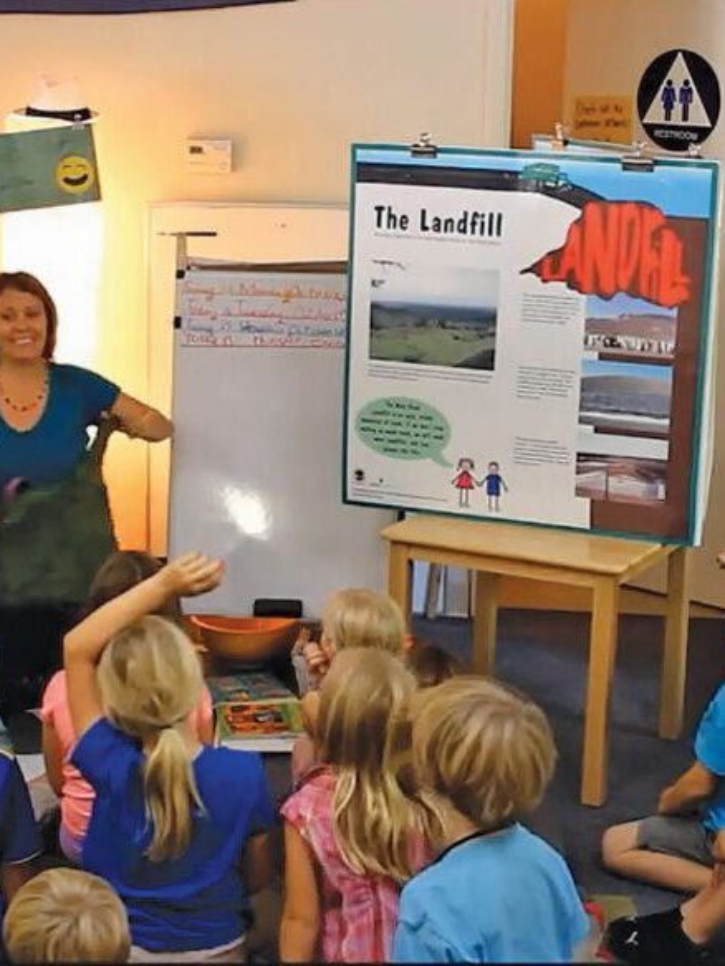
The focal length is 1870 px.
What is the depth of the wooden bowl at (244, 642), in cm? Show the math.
Opposite edges: (189, 623), (300, 627)
True span ≈ 29.6 cm
Apparent span = √((300 − 189)² + (627 − 623)²) = 111 px
Distance from the camera = focal length × true span ÷ apparent span = 1870 × 29.6 ÷ 111 = 498.7 cm
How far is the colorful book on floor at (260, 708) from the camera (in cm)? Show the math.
Opposite edges: (213, 713), (300, 713)
True span ≈ 21.6 cm
Apparent span = 300 − 213 = 87 px
Distance from the camera = focal length × true span ÷ apparent span = 1870 × 21.6 ÷ 87 = 464.3 cm
